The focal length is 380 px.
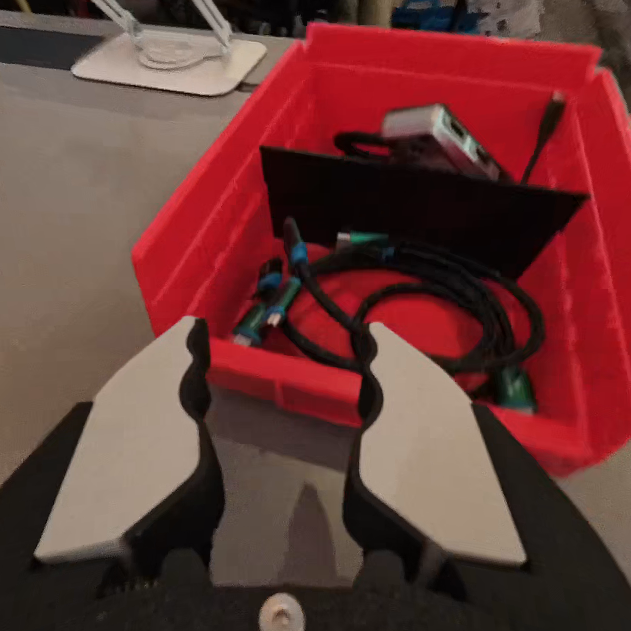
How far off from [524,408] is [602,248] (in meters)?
0.089

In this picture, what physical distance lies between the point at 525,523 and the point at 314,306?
0.217m

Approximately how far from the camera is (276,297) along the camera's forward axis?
0.211m

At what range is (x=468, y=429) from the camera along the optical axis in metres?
0.084

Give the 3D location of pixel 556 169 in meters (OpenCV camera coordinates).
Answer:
(0.166, -0.098, 0.295)

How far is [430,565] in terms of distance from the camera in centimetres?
6.0

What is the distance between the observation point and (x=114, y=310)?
0.879 feet

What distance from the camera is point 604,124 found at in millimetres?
256

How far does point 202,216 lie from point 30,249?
0.201 meters

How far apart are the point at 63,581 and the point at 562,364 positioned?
0.723ft

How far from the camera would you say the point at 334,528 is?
0.604 feet

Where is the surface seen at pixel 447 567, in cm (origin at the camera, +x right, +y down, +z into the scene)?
(2.1, 4.0, 5.9)

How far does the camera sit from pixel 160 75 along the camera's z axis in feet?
1.675

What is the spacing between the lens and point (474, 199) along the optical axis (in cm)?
25.2

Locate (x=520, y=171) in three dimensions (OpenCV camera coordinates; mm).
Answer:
(173, -118, 358)

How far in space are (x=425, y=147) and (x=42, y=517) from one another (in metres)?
0.242

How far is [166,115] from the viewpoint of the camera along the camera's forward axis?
45.3 centimetres
